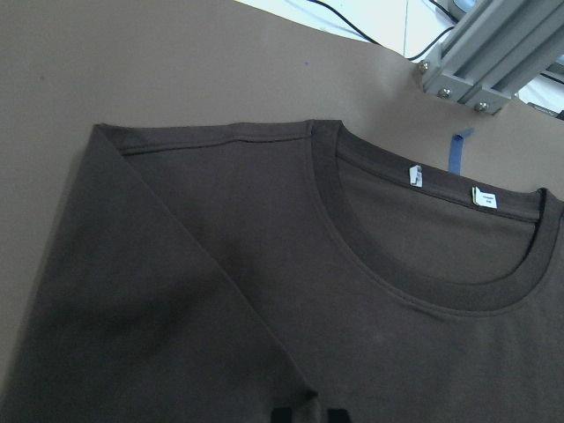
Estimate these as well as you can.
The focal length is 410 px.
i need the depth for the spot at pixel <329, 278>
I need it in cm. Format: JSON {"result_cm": 24.4}
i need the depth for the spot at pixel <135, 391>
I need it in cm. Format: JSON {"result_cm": 19.4}
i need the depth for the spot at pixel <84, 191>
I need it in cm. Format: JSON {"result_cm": 22.5}
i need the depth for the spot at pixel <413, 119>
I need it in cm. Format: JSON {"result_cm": 31.0}
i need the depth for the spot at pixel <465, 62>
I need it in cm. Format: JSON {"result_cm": 29.0}
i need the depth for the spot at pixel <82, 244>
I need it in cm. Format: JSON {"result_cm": 21.4}
